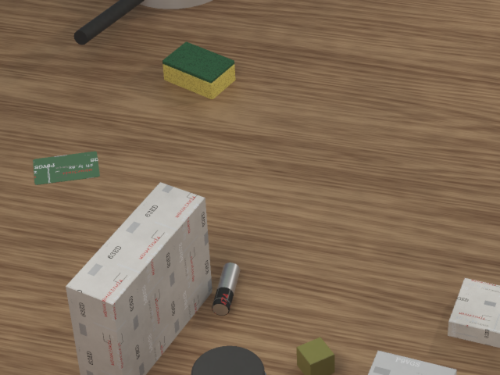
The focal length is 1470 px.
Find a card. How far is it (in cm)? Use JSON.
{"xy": [66, 168], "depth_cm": 195.8}
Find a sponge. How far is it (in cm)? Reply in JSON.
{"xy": [198, 70], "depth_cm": 205.4}
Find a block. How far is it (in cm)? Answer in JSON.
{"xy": [316, 358], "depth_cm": 164.2}
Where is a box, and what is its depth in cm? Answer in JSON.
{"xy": [141, 285], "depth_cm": 159.6}
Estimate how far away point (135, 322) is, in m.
1.610
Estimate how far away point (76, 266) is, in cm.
181.5
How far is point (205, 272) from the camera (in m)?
1.737
